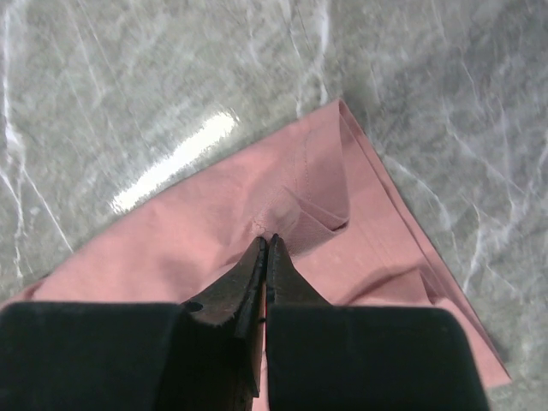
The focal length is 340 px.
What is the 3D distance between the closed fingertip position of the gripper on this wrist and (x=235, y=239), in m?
0.084

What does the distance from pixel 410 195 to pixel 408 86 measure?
0.217ft

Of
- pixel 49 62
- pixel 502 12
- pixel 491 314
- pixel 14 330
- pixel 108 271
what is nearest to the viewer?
pixel 14 330

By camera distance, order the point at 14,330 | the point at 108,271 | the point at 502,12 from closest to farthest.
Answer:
the point at 14,330 < the point at 502,12 < the point at 108,271

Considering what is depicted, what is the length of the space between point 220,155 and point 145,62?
7.2 centimetres

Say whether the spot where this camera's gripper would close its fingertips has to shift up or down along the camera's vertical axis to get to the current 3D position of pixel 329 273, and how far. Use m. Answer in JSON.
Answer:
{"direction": "down", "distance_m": 0.031}

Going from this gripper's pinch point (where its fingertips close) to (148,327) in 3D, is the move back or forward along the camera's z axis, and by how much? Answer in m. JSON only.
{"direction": "back", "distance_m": 0.117}

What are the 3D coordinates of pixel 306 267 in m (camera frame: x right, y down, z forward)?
(0.018, 0.045, 0.237)

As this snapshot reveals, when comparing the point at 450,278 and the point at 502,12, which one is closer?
the point at 502,12

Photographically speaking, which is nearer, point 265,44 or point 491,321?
point 265,44

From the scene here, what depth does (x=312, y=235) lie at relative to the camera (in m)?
0.175

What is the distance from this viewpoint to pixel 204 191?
22.7cm

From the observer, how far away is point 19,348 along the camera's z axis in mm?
31

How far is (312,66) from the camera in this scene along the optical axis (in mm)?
193

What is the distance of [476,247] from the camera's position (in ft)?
0.716

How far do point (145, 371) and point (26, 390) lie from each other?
1.0 cm

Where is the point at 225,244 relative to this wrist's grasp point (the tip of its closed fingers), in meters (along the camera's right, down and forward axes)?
(-0.033, 0.010, 0.087)

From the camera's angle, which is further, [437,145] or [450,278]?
[450,278]

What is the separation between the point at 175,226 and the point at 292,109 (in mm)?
115

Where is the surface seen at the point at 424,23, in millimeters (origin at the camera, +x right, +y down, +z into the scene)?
(77, -97, 179)

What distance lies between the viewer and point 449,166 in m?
0.203

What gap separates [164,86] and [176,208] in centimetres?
8.0

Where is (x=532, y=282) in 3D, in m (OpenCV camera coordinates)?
(0.168, 0.052, 0.222)

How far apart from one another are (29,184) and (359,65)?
24.4cm

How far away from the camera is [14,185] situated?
247 millimetres

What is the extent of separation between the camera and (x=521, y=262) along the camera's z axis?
0.218 m

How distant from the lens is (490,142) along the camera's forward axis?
195 mm
